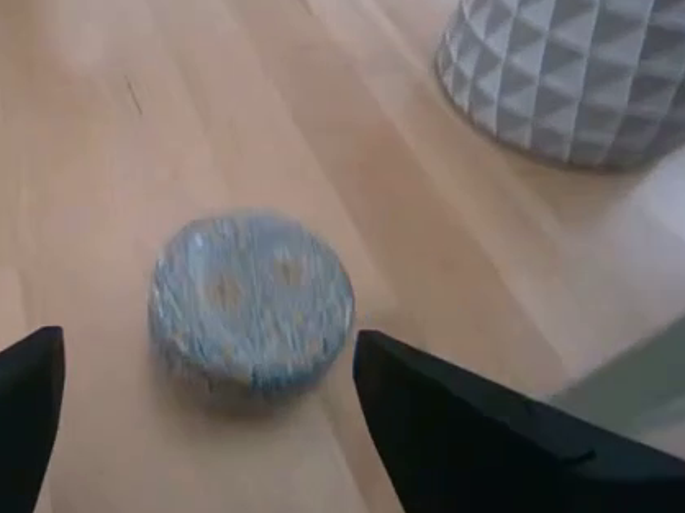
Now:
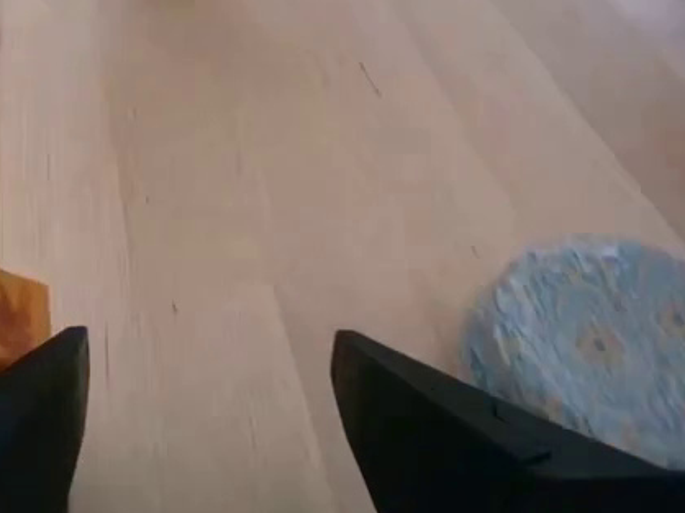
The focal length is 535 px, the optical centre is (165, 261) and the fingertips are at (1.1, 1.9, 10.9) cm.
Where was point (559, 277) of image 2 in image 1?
[204, 240]
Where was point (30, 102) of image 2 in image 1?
out of view
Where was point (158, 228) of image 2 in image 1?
out of view
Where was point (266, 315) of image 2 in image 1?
[7, 295]
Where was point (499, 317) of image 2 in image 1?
[155, 273]
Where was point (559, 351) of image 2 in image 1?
[191, 296]
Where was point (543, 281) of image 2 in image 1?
[193, 244]
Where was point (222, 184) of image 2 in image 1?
out of view
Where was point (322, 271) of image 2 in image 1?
[63, 256]
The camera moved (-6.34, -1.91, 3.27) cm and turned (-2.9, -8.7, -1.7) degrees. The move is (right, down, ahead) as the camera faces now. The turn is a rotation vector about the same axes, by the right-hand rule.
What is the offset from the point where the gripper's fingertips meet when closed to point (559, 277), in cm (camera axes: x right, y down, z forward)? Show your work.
Match in image 1: (204, 240)
Lens distortion: small
With the camera's turn undone = (204, 240) rotated by (2.9, 8.7, 1.7) degrees = (289, 214)
Disparity in x = 289 - 559 = -270 px
Pixels from centre = 289 - 165 = 124 px
Depth = (focal length * move right - pixels from centre * move ahead) / disparity = (535 * (-6.34) - 124 * 3.27) / (-270) = (-3391.9 - 405.48) / (-270) = -3797.38 / (-270) = 14.1 cm
Right of the camera = (x - centre x) * depth / focal length = (559 - 165) * 14.1 / 535 = 10.4 cm
Down from the camera = (y - centre y) * depth / focal length = (277 - 261) * 14.1 / 535 = 0.4 cm
Offset = (right, down, depth) - fingertips = (10.4, 0.4, 14.1) - (1.1, 1.9, 10.9) = (9.3, -1.5, 3.2) cm
Would closing now pinch that exact spot? no
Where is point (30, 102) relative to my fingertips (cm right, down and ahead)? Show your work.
Match in image 1: out of view, so can't triangulate
Estimated depth: about 23.7 cm
Right of the camera = (x - centre x) * depth / focal length = (30 - 165) * 23.7 / 535 = -6.0 cm
Down from the camera = (y - centre y) * depth / focal length = (102 - 261) * 23.7 / 535 = -7.0 cm
Offset = (right, down, depth) - fingertips = (-6.0, -7.0, 23.7) - (1.1, 1.9, 10.9) = (-7.1, -8.9, 12.8) cm
Would closing now pinch that exact spot? no
